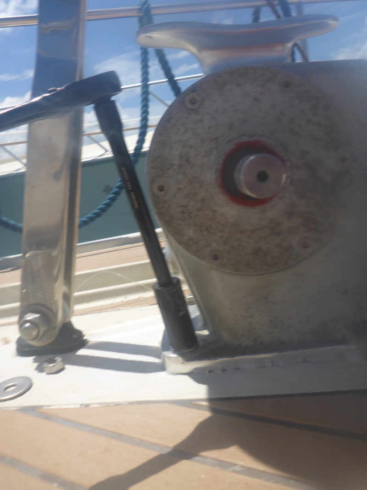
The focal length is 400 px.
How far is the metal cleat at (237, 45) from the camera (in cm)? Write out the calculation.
Opposite edges: (136, 35), (337, 25)
Actual span ≈ 15.6 cm
Span in pixels = √((337 - 136)² + (35 - 25)²) = 201 px
Depth = focal length · actual span / span in pixels = 400 · 15.6 / 201 = 31.0 cm
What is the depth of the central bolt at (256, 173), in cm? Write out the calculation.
Opposite edges: (233, 176), (286, 176)
Actual span ≈ 3.5 cm
Span in pixels = 286 - 233 = 53 px
Depth = focal length · actual span / span in pixels = 400 · 3.5 / 53 = 26.4 cm
